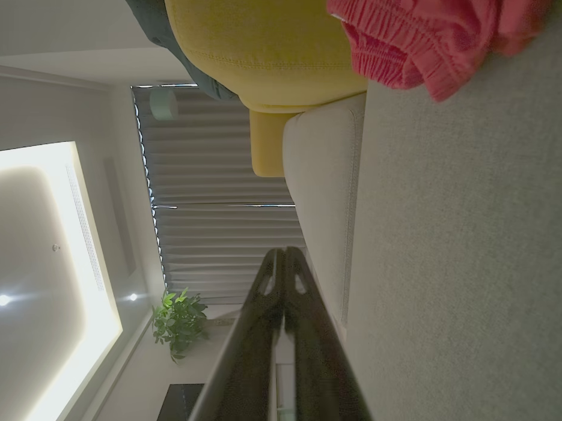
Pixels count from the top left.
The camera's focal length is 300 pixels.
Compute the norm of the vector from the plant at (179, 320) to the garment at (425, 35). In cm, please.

377.1 centimetres or so.

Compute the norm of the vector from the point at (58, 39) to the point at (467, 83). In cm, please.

218.2 centimetres or so.

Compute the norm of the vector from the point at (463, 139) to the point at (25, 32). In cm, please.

231.1 centimetres or so.

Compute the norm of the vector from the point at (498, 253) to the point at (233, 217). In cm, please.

390.2 centimetres or so.

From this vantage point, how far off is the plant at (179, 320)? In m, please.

Around 3.414 metres.

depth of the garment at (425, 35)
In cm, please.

14.6 centimetres, roughly.

